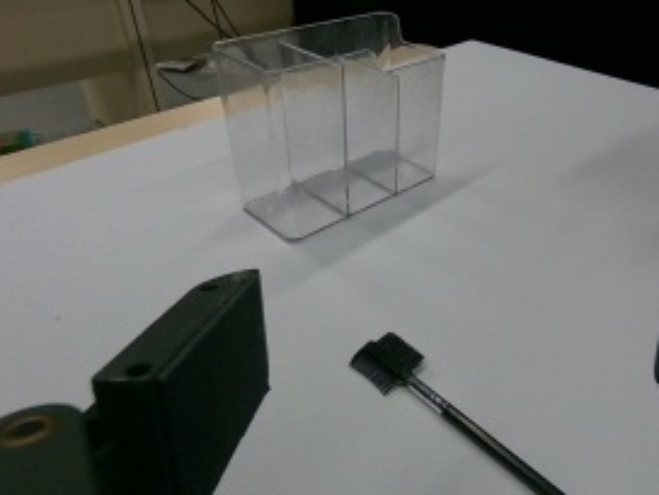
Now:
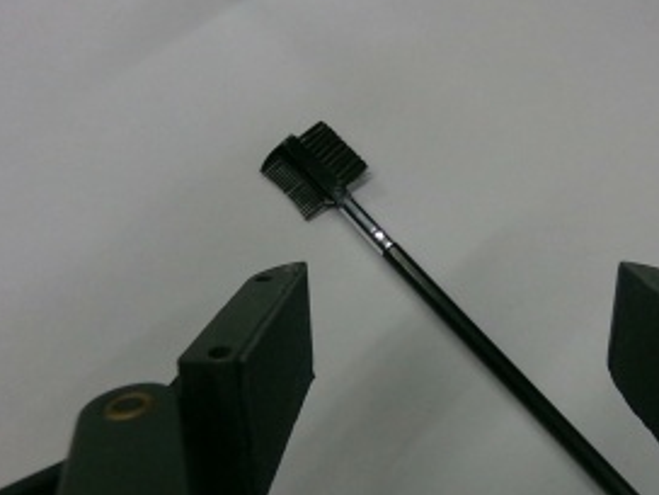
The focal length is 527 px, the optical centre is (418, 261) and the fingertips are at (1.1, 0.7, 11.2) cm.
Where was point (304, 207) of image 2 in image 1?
[381, 386]
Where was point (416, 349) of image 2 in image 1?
[473, 479]
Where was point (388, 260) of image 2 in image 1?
[446, 417]
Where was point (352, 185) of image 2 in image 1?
[416, 370]
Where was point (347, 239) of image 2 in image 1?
[414, 405]
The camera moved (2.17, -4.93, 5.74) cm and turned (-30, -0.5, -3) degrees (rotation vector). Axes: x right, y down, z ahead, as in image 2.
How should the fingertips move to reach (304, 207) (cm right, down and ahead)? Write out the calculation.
Same point in image 1: (381, 386)
Lens distortion: small
Without the rotation = (381, 386) rotated by (30, 0.5, 3) degrees = (386, 101)
Disparity in y = 101 - 207 = -106 px
Pixels from centre = 101 - 261 = -160 px
Depth = (focal length × move down - pixels from centre × move ahead) / disparity = (527 × (-4.93) - (-160) × 5.74) / (-106) = (-2598.11 - (-918.4)) / (-106) = -1679.71 / (-106) = 15.8 cm
Right of the camera = (x - centre x) × depth / focal length = (304 - 418) × 15.8 / 527 = -3.4 cm
Down from the camera = (y - centre y) × depth / focal length = (207 - 261) × 15.8 / 527 = -1.6 cm
Offset = (right, down, depth) - fingertips = (-3.4, -1.6, 15.8) - (1.1, 0.7, 11.2) = (-4.5, -2.3, 4.6) cm
If I closed now, would that point be between the fingertips? no
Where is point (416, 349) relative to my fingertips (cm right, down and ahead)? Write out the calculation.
Same point in image 1: (473, 479)
Lens distortion: small
Without the rotation = (473, 479) rotated by (30, 0.5, 3) degrees = (470, 194)
Disparity in y = 194 - 349 = -155 px
Pixels from centre = 194 - 261 = -67 px
Depth = (focal length × move down - pixels from centre × move ahead) / disparity = (527 × (-4.93) - (-67) × 5.74) / (-155) = (-2598.11 - (-384.58)) / (-155) = -2213.53 / (-155) = 14.3 cm
Right of the camera = (x - centre x) × depth / focal length = (416 - 418) × 14.3 / 527 = -0.1 cm
Down from the camera = (y - centre y) × depth / focal length = (349 - 261) × 14.3 / 527 = 2.4 cm
Offset = (right, down, depth) - fingertips = (-0.1, 2.4, 14.3) - (1.1, 0.7, 11.2) = (-1.2, 1.7, 3.1) cm
If I closed now, would that point be between the fingertips? no
